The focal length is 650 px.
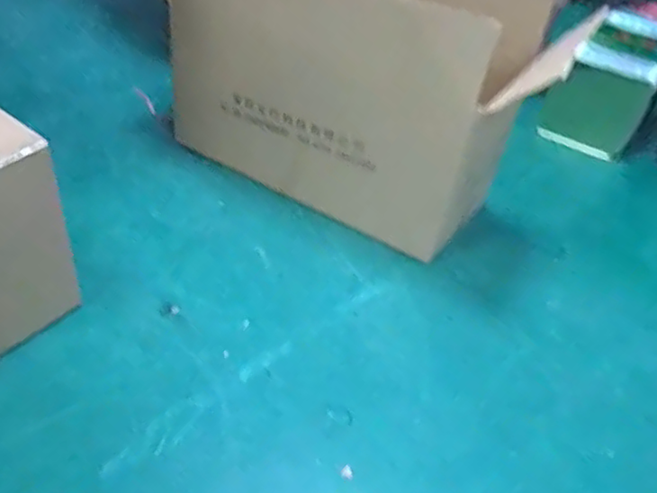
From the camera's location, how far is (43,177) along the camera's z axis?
3.549ft

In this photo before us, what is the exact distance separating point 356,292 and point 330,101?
432 mm

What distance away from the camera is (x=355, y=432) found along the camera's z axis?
1157 mm

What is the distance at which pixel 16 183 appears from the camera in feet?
3.408

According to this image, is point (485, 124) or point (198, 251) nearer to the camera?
point (485, 124)

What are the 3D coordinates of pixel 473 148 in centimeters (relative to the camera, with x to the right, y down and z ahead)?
(27.5, -18.7, 136.4)

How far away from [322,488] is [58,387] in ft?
1.729

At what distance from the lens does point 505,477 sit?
1127 millimetres

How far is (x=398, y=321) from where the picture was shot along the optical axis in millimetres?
1364

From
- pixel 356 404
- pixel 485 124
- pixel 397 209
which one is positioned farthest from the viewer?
pixel 397 209

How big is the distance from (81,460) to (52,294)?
0.345 m

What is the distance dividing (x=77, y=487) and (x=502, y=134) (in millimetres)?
1053

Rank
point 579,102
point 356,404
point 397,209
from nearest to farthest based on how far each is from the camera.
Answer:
point 356,404 < point 397,209 < point 579,102

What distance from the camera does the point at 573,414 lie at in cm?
126.0

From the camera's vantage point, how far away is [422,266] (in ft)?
4.837

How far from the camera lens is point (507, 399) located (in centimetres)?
126.5

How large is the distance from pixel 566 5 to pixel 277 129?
0.946 m

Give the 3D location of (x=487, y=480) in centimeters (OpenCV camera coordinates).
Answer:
(26.0, 39.4, 111.5)

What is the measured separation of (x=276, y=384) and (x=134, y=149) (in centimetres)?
82.1

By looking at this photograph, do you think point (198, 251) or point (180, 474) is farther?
point (198, 251)

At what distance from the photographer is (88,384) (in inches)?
46.28

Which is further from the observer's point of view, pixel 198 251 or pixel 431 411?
pixel 198 251

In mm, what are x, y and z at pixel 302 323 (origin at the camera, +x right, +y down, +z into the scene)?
(-57, 160, 1342)
